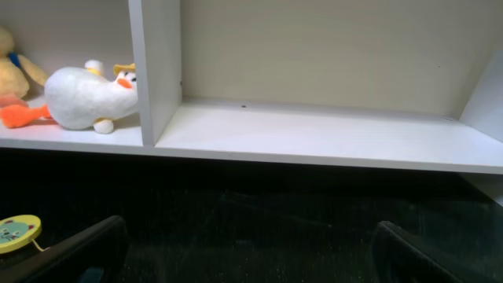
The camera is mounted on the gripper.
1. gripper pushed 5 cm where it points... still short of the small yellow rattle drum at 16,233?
Yes
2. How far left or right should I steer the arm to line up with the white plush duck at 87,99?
20.3 cm to the left
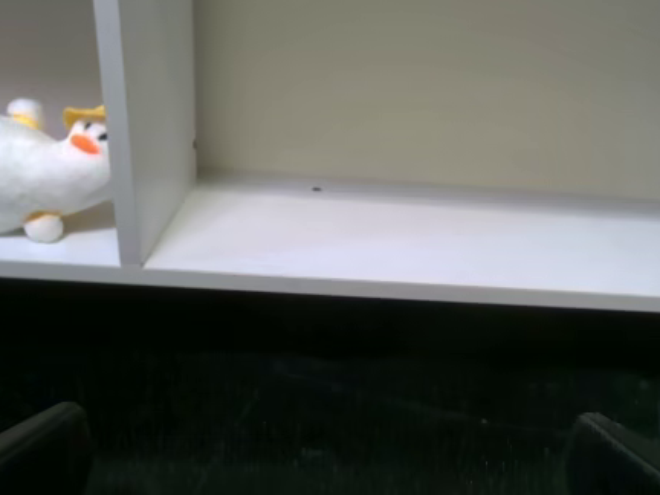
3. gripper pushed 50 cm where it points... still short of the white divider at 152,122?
No
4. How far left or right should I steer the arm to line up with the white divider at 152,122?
12.3 cm to the left
